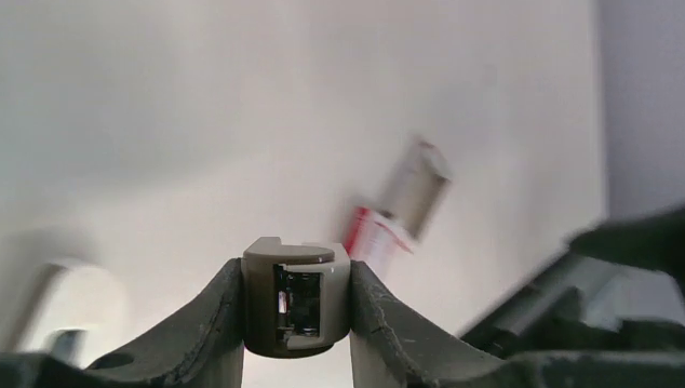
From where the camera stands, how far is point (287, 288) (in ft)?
0.390

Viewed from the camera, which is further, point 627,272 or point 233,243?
point 627,272

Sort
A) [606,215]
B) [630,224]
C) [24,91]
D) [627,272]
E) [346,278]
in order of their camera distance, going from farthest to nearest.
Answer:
[627,272], [606,215], [630,224], [24,91], [346,278]

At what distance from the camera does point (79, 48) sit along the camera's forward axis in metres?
0.195

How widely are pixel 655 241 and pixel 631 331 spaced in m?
0.254

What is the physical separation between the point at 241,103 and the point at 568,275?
49.3 cm

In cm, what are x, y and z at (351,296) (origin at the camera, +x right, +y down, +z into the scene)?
(0.2, 2.9, 12.9)

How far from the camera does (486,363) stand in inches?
2.85

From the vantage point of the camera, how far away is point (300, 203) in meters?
0.284

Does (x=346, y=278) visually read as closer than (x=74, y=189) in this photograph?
Yes

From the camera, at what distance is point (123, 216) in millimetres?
207

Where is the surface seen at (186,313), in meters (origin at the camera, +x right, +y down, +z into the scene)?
(-0.033, 0.026, 0.096)

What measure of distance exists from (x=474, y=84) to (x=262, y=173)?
0.820 feet

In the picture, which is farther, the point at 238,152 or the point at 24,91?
the point at 238,152

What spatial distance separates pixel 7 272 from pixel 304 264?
13.5 cm

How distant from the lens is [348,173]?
1.030 ft

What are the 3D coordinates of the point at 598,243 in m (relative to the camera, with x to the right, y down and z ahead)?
(0.135, 0.027, 0.256)

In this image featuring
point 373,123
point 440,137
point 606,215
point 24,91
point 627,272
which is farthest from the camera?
point 627,272

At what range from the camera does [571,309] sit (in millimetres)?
581

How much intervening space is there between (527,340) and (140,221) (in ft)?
1.413

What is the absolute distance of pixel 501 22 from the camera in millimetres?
466

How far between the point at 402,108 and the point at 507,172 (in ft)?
0.572

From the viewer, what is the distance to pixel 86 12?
0.647ft
